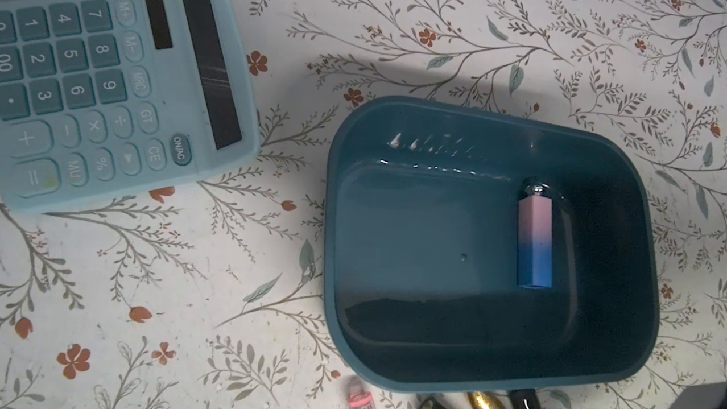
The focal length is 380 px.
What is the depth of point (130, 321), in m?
0.230
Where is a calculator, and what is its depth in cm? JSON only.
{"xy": [116, 93], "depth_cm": 22.4}
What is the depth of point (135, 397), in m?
0.225
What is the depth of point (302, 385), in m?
0.255
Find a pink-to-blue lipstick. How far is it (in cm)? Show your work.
Location: (537, 213)
Edges: (535, 182), (535, 287)
Size in the image = 287 - 182 = 105 px
Actual size ≈ 8.1 cm
Depth = focal length × actual size / size in the image = 380 × 8.1 / 105 = 29.3 cm
